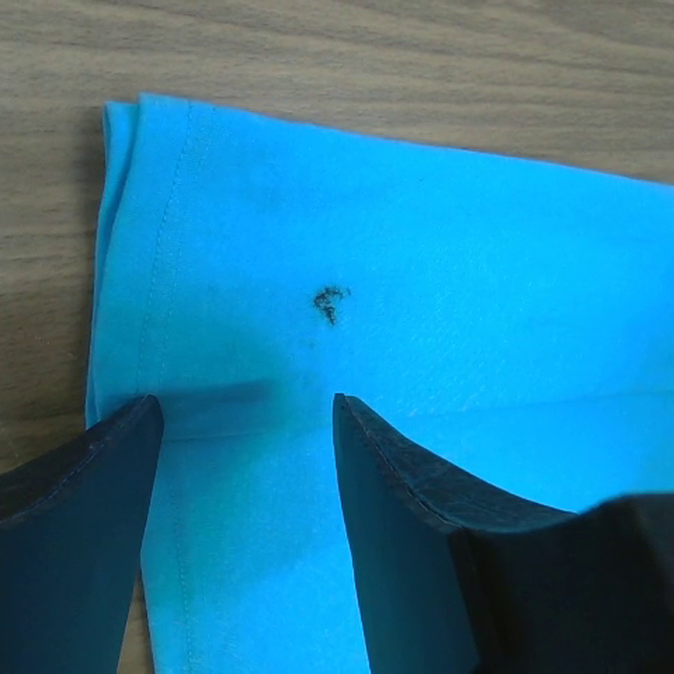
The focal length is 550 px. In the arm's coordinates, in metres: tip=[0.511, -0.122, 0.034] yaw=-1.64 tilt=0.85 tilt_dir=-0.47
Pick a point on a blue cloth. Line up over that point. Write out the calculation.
Blue cloth: at (513, 308)
Spot straight below the gripper: (231, 396)
Error right in the image ≈ 0.107 m
Error up in the image ≈ 0.022 m
Image right, in the arm's axes = (cos(yaw), sin(yaw)) = (cos(-1.64), sin(-1.64)) = (-0.069, -0.998)
Image up, in the arm's axes = (-sin(yaw), cos(yaw)) = (0.998, -0.069)
Move = error right * image right + error up * image up = 0.107 * (-0.069, -0.998) + 0.022 * (0.998, -0.069) = (0.015, -0.108) m
Goal = tip + move = (0.511, -0.122) + (0.015, -0.108) = (0.526, -0.230) m
Length of the move = sqrt(0.015^2 + (-0.108)^2) = 0.109 m
Lined up before the move (within 0.02 m)? 0.109 >= 0.02, so no
